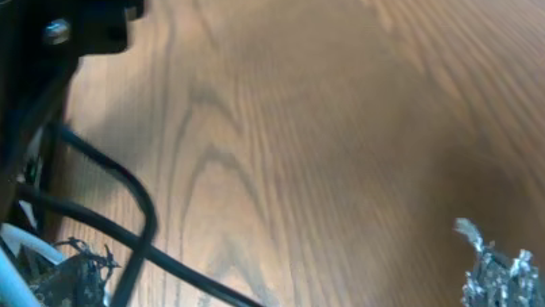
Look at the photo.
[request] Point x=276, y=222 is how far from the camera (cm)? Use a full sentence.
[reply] The distance from the camera to point x=276, y=222 is 35.4 centimetres.
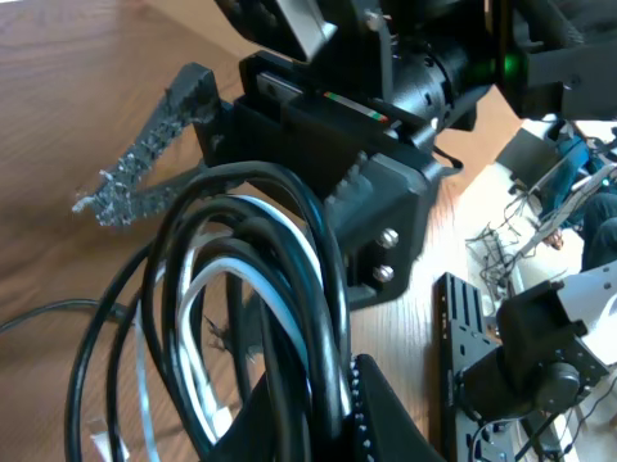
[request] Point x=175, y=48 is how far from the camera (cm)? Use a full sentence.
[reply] The distance from the camera to point x=175, y=48 is 75.9 centimetres.
